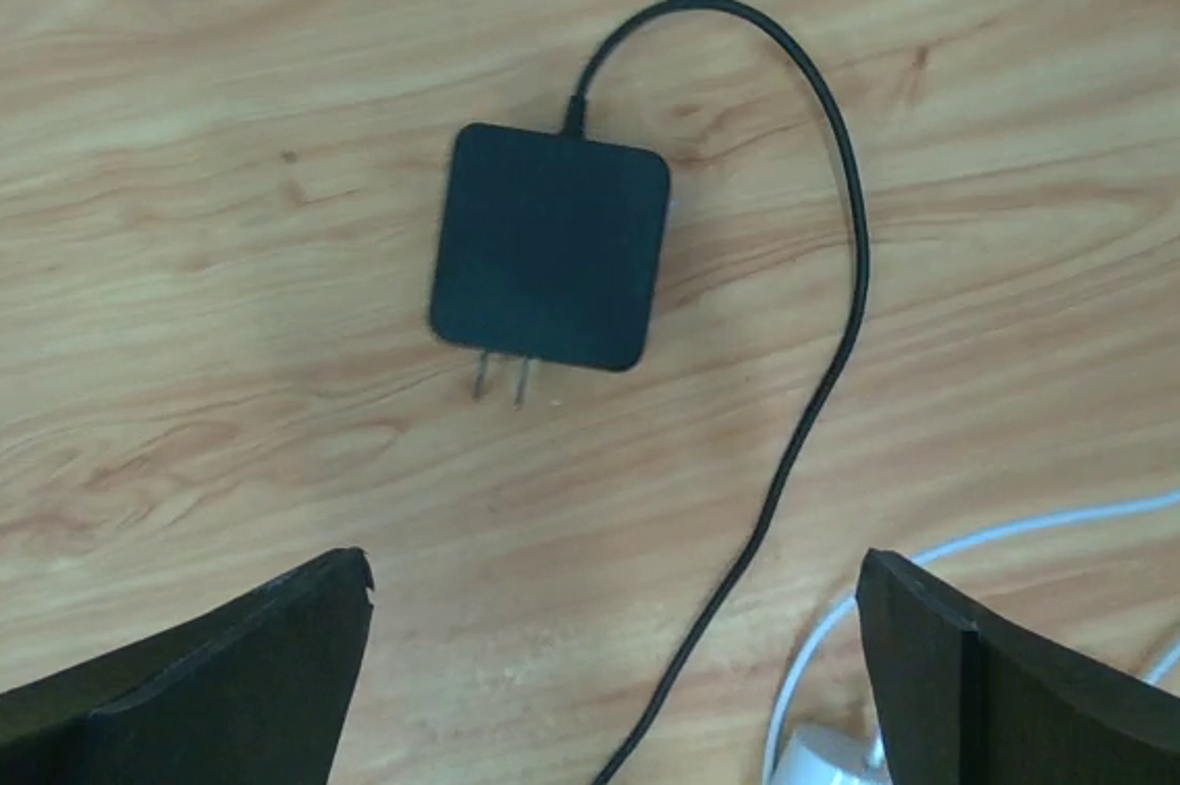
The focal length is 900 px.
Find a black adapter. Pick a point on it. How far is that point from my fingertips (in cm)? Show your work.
Where the fingertips would meet: pixel (610, 573), depth: about 14.9 cm
Black adapter: pixel (553, 221), depth: about 24.9 cm
Ahead = object depth - fingertip depth = 24.9 - 14.9 = 10.0 cm
Right of the fingertips: about -2.0 cm
Down from the fingertips: about -8.5 cm
Straight-line distance = sqrt(ahead^2 + right^2 + down^2) = sqrt(10.0^2 + (-2.0)^2 + (-8.5)^2) = 13.3 cm
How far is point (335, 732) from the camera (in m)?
0.135
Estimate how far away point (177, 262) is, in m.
0.283
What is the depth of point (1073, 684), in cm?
8.9
